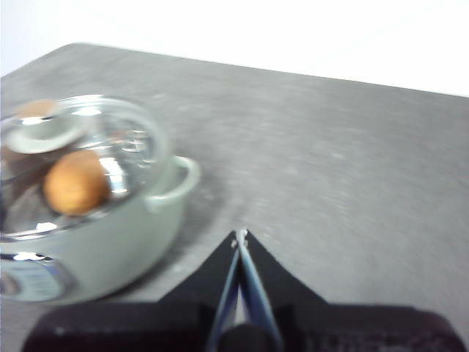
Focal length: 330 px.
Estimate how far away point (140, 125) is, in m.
0.410
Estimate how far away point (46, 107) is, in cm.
33.0
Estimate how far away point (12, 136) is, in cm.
33.4
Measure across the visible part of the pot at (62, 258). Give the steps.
True size ≈ 24.8 cm
Edges: (98, 296), (101, 95)
Apparent size = √((101 − 98)² + (296 − 95)²) = 201 px
